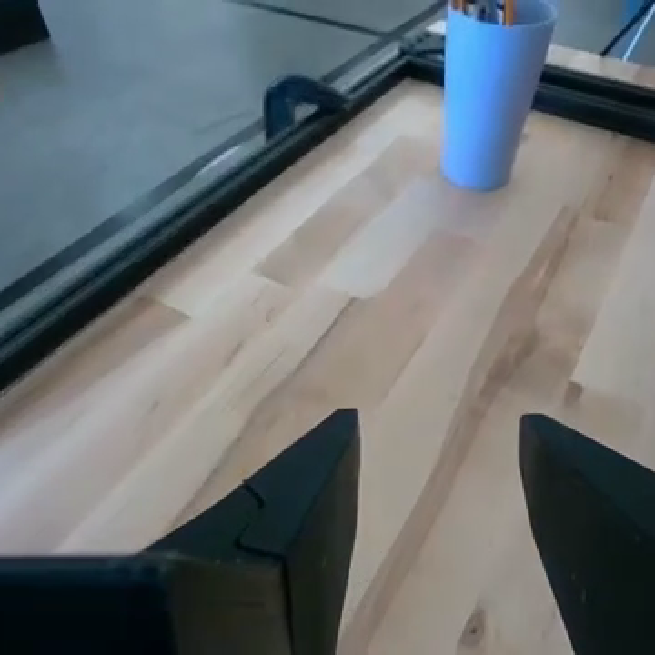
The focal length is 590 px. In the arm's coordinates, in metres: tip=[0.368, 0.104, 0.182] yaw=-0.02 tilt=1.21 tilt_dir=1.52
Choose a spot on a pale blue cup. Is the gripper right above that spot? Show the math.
Pale blue cup: pixel (492, 82)
Spot straight below the gripper: below the image
Offset right in the image ≈ 0.067 m
Offset up in the image ≈ 0.355 m
Image right, in the arm's axes = (cos(yaw), sin(yaw)) = (cos(-0.02), sin(-0.02)) = (1.000, -0.020)
Image up, in the arm's axes = (-sin(yaw), cos(yaw)) = (0.020, 1.000)
Move = offset right × image right + offset up × image up = 0.067 × (1.000, -0.020) + 0.355 × (0.020, 1.000) = (0.074, 0.354) m
New position = tip + move = (0.368, 0.104) + (0.074, 0.354) = (0.442, 0.458) m
Length of the move = √(0.074² + 0.354²) = 0.362 m
Lined up (within 0.02 m)? 0.362 ≥ 0.02, so no
